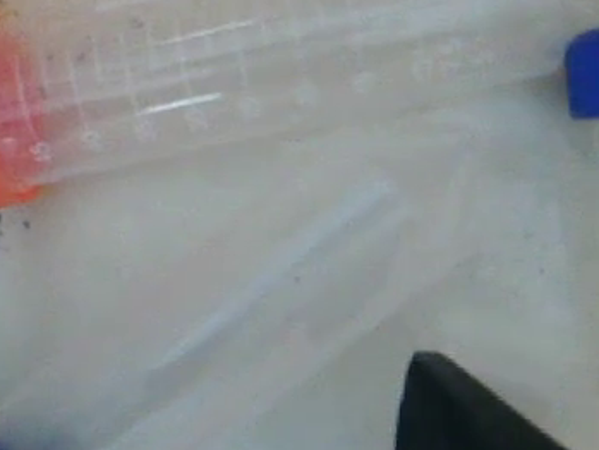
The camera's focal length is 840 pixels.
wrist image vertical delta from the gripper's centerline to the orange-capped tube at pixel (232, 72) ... Up: 4 cm.
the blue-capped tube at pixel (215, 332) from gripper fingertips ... 4 cm.
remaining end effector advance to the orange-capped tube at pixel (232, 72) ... 5 cm.
